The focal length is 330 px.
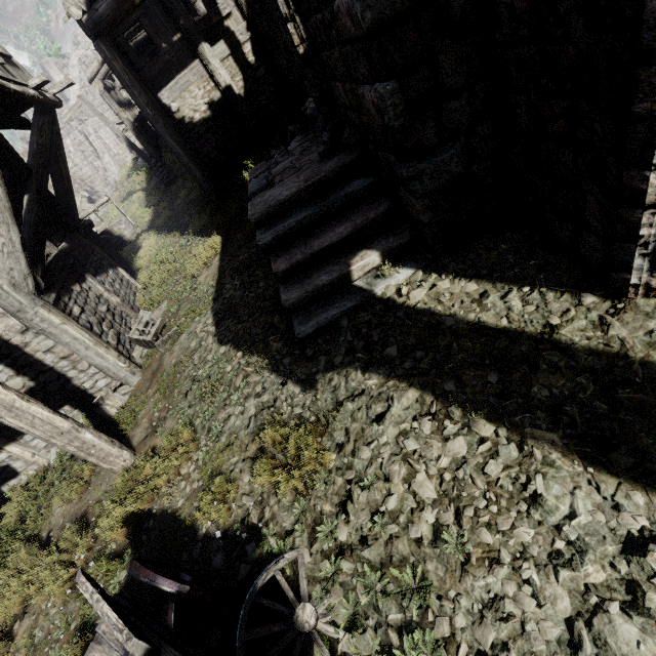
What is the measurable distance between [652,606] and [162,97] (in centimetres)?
1577

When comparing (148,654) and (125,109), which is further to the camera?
(125,109)

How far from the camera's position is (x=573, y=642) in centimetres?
218

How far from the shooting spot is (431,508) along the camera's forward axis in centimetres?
303

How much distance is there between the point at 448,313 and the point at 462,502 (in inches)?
85.4

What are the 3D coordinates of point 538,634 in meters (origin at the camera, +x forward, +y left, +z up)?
(2.26, -1.45, -2.11)

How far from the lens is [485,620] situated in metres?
2.43

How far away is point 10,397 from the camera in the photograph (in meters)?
4.54

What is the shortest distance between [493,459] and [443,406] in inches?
27.2

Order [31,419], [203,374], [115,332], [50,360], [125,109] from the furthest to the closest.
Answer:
[125,109] → [115,332] → [50,360] → [203,374] → [31,419]

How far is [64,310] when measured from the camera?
22.0 feet

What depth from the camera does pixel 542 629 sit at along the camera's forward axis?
2.27m

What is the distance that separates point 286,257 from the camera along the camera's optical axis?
5.65 m

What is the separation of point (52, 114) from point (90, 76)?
13.2 metres

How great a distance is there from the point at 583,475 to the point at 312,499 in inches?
101

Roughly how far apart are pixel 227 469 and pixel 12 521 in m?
5.47

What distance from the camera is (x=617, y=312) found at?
10.5ft

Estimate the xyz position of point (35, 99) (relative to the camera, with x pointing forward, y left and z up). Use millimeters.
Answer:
(6668, 5949, 4636)

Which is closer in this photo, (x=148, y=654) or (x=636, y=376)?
(x=148, y=654)

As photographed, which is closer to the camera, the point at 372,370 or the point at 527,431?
the point at 527,431

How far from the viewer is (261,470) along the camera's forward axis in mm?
3980

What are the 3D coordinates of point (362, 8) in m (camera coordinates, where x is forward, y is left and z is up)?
(2.94, -0.31, 2.86)

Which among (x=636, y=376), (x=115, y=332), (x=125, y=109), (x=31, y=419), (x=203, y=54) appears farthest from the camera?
(x=125, y=109)
